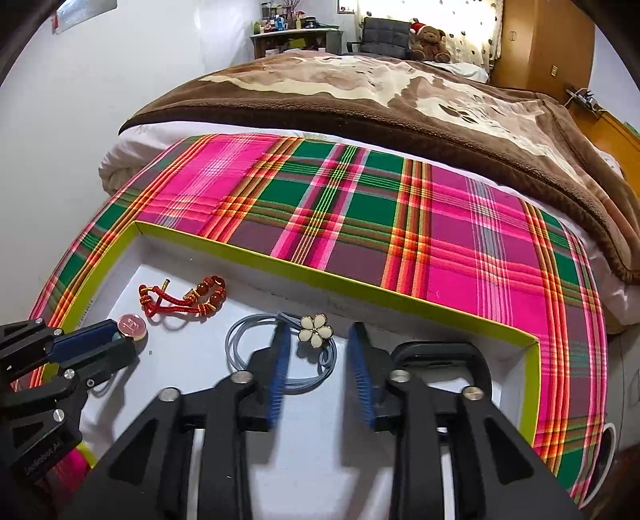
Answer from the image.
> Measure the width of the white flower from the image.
16 mm
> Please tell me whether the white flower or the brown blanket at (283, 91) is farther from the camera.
the brown blanket
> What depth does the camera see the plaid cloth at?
174 mm
